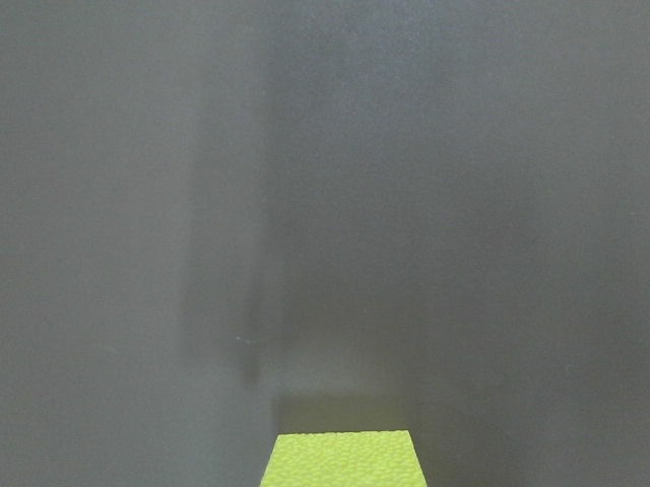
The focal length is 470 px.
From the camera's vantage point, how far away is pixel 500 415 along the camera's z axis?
21.7cm

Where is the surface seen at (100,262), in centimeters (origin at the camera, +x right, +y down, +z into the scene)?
(-10.8, 1.0, 22.5)

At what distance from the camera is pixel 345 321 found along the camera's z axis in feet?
0.723

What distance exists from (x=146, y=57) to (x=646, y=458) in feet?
0.987

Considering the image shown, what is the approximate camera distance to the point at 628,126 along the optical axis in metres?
0.216

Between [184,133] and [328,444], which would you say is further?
[184,133]

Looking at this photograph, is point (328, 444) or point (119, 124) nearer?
point (328, 444)

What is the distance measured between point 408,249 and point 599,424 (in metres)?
0.119

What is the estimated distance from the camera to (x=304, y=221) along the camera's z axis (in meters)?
0.222

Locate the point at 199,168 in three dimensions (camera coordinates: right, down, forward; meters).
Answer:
(-0.060, -0.035, 0.224)

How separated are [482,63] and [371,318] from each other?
13.1cm

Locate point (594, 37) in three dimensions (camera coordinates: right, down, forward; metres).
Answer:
(0.126, -0.096, 0.217)

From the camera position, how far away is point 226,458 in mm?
222

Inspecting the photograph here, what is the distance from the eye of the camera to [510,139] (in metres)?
0.218

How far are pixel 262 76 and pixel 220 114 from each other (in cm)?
2.7

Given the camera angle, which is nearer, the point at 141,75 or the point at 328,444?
the point at 328,444

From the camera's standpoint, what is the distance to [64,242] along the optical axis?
22.6cm

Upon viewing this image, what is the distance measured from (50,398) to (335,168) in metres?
0.177

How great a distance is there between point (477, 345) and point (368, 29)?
0.157m

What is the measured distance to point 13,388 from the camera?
22.7cm

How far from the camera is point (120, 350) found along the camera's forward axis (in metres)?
0.225
